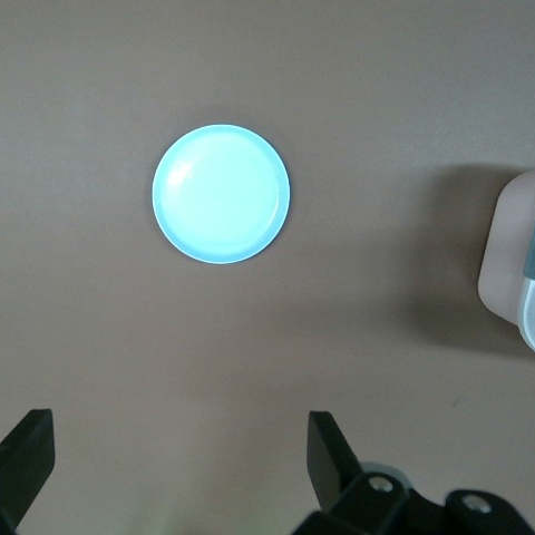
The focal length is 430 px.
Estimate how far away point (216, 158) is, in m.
0.587
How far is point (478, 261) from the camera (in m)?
0.597
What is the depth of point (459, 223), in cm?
59.0
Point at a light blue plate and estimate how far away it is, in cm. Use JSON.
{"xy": [220, 188], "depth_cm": 59.4}
